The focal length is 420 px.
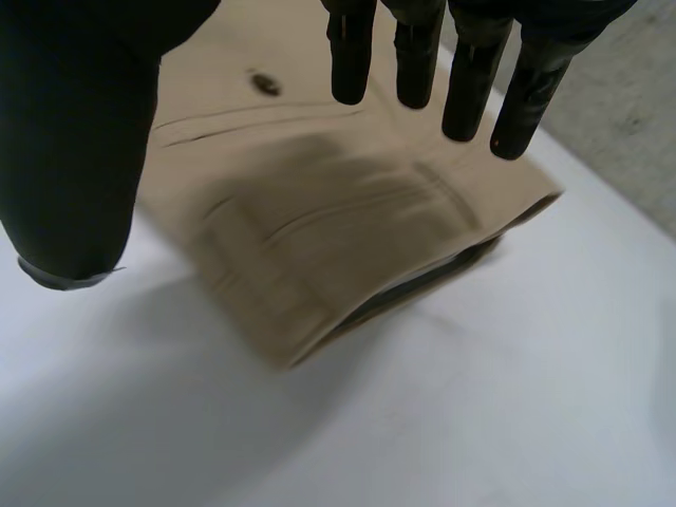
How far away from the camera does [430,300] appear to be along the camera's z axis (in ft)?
0.724

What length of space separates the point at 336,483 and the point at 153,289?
0.093m

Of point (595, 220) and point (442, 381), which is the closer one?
point (442, 381)

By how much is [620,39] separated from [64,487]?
685 millimetres

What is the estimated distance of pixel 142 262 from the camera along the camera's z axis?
157 millimetres

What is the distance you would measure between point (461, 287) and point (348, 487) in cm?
13.6

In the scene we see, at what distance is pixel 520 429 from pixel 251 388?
12.8cm

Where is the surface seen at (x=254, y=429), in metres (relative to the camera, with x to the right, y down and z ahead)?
(-0.026, 0.059, 0.137)

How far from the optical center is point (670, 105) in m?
0.510

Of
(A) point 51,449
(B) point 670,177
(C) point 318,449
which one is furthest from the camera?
(B) point 670,177

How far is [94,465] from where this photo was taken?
0.365ft

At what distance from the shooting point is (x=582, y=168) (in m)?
0.566

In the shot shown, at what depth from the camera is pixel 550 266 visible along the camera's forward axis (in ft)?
1.019

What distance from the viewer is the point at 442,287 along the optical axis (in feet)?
0.761

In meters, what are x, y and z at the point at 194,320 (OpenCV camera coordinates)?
(-0.051, 0.026, 0.152)

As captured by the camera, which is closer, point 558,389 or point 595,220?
point 558,389

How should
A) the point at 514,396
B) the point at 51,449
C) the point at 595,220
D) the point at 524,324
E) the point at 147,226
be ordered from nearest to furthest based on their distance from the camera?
the point at 51,449, the point at 147,226, the point at 514,396, the point at 524,324, the point at 595,220

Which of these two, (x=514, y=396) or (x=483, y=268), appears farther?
(x=483, y=268)

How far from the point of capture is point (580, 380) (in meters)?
0.235

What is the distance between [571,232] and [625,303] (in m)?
0.077

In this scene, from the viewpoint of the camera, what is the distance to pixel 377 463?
0.149 m

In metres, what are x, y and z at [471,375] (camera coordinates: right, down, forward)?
(0.066, 0.060, 0.198)

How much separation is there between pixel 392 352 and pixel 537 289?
14.5 centimetres
